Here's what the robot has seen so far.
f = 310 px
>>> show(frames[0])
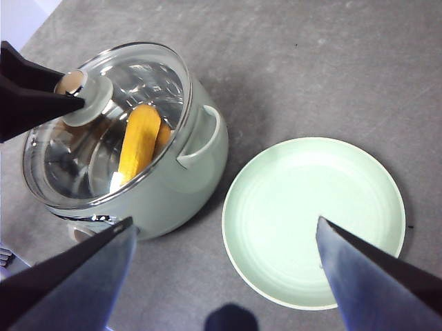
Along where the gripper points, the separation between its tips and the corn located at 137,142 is 27.9 centimeters.
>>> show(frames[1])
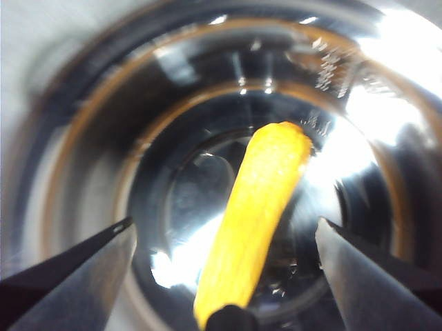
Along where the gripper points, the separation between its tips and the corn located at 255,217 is 3.5 centimeters.
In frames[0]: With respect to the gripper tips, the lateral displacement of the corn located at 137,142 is 11.6 centimeters left.
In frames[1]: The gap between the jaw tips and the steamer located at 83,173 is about 9.8 centimeters.
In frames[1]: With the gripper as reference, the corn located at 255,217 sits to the right.
